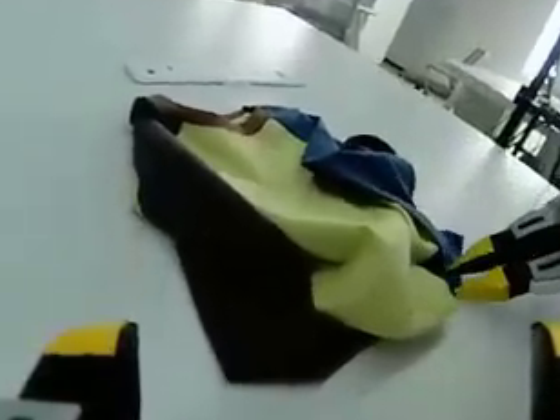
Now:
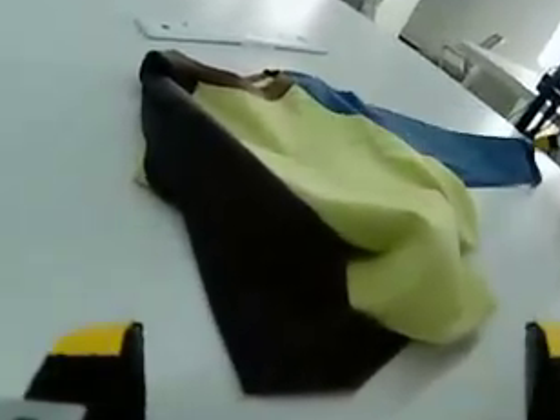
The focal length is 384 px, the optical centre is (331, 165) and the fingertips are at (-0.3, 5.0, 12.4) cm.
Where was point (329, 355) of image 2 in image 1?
[302, 351]
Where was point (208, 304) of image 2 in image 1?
[196, 315]
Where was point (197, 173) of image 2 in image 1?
[182, 204]
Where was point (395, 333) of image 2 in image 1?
[358, 331]
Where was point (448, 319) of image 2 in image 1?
[402, 315]
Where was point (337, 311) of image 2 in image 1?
[307, 314]
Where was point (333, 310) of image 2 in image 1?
[303, 312]
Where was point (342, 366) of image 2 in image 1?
[313, 361]
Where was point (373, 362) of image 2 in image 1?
[340, 357]
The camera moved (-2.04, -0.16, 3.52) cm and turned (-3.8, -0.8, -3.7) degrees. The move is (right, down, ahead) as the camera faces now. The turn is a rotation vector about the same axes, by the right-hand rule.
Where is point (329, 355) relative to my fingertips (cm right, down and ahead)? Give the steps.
Same point in image 1: (302, 351)
Lens distortion: large, but it has little effect on this depth
With the camera's turn undone = (302, 351) rotated by (3.8, 0.8, 3.7) degrees = (297, 318)
Disparity in y = 318 - 355 = -37 px
Pixels from centre = 318 - 165 = 153 px
Depth = (focal length · move down - pixels from centre · move ahead) / disparity = (384 · (-0.16) - 153 · 3.52) / (-37) = (-61.44 - 538.56) / (-37) = -600 / (-37) = 16.2 cm
Right of the camera ≈ -0.1 cm
Down from the camera ≈ 8.8 cm
Offset = (right, down, depth) - fingertips = (-0.1, 8.8, 16.2) - (-0.3, 5.0, 12.4) = (0.2, 3.8, 3.8) cm
Between the fingers? no
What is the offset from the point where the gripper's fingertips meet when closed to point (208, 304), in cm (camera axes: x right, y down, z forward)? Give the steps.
Same point in image 1: (196, 315)
Lens distortion: too large to triangulate
Estimated depth ≈ 17.1 cm
Right of the camera ≈ -6.0 cm
Down from the camera ≈ 6.8 cm
Offset = (right, down, depth) - fingertips = (-6.0, 6.8, 17.1) - (-0.3, 5.0, 12.4) = (-5.7, 1.8, 4.7) cm
Between the fingers? no
